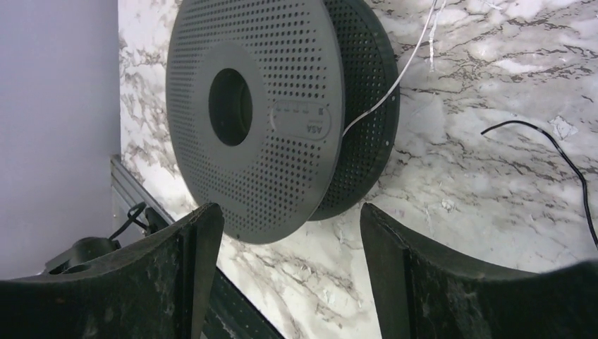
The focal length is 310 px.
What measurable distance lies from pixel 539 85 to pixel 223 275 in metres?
0.38

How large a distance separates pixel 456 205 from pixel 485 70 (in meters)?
0.08

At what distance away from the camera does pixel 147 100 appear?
475 mm

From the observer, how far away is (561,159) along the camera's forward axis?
0.15 metres

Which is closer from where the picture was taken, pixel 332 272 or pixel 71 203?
pixel 332 272

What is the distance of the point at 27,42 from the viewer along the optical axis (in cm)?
47.3

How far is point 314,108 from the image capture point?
0.538 ft

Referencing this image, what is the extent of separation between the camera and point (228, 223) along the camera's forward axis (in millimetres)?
240

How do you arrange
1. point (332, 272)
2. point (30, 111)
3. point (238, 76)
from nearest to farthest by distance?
point (238, 76), point (332, 272), point (30, 111)

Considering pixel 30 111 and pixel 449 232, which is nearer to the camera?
pixel 449 232

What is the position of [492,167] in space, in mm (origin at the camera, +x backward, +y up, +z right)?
(-169, 2, 107)

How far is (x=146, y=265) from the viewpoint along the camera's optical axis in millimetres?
78

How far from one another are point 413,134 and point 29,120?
24.57 inches

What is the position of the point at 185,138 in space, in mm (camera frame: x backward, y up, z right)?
(-267, 29, -101)

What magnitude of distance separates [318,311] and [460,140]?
0.644 ft

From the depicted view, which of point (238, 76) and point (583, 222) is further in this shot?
point (238, 76)

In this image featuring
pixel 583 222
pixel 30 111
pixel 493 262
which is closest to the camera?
pixel 583 222

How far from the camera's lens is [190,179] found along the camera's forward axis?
0.27 m

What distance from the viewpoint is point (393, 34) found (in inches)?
7.71

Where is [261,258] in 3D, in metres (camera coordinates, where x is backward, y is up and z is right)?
(-0.331, -0.094, -0.043)

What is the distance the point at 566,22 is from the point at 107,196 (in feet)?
2.50

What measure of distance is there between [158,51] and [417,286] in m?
0.46

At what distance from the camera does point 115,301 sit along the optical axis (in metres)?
0.07
